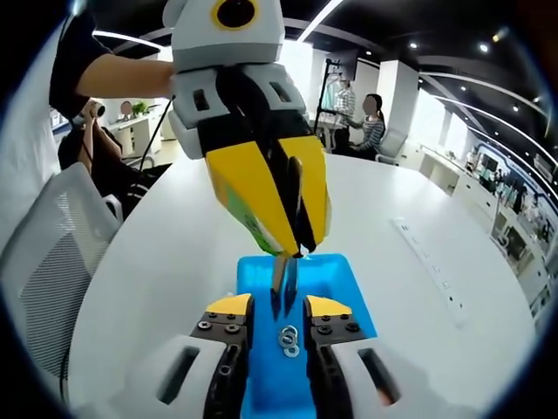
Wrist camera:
### How far is pixel 189,223 from me, looking through this camera in millimetres? Tell me briefly.
From where the picture was taken, pixel 189,223 is about 294 millimetres away.

### How far is pixel 342,106 from me, looking through this camera in millimetres? Tell me briefly.
From where the picture was taken, pixel 342,106 is about 1627 millimetres away.

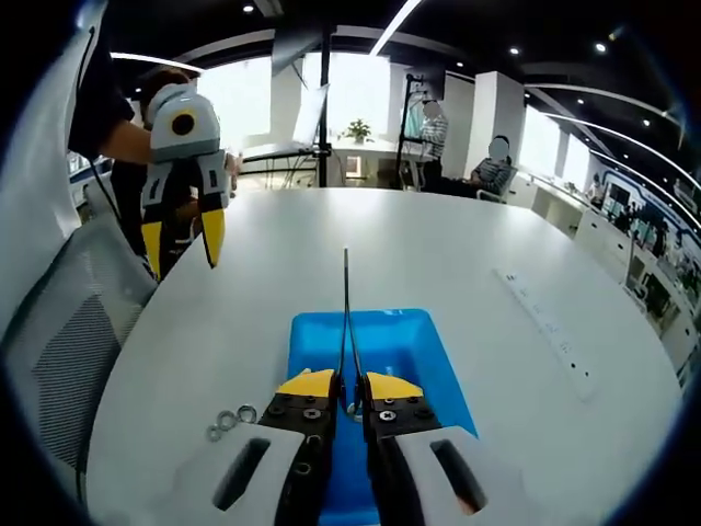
### How far is pixel 394,122 from me, looking through this camera in millimetres? Tell me briefly.
From where the picture was taken, pixel 394,122 is about 3382 millimetres away.

### How far is pixel 170,351 from me, looking through this camera in millimetres? Tell me briefly.
From where the picture was taken, pixel 170,351 is about 190 millimetres away.

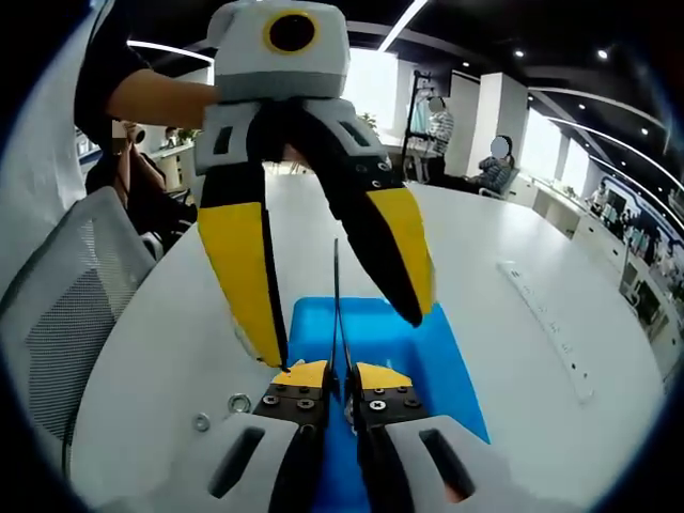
### How far is pixel 406,241 from me, looking through this camera in millimetres? Tell me briefly.
From where the picture was taken, pixel 406,241 is about 76 millimetres away.

### How far is pixel 164,274 from me, looking through this camera in millimetres? Tell me briefly.
From where the picture was taken, pixel 164,274 is about 250 millimetres away.

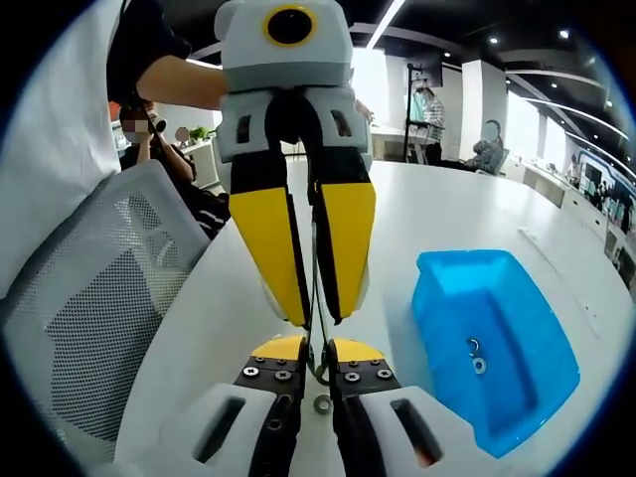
### How far is pixel 258,210 from me, looking through this camera in millimetres? Tell me briefly.
From where the picture was taken, pixel 258,210 is about 70 millimetres away.

### How far is pixel 221,101 from me, looking through this camera in millimetres? Tell me briefly.
From where the picture was taken, pixel 221,101 is about 96 millimetres away.

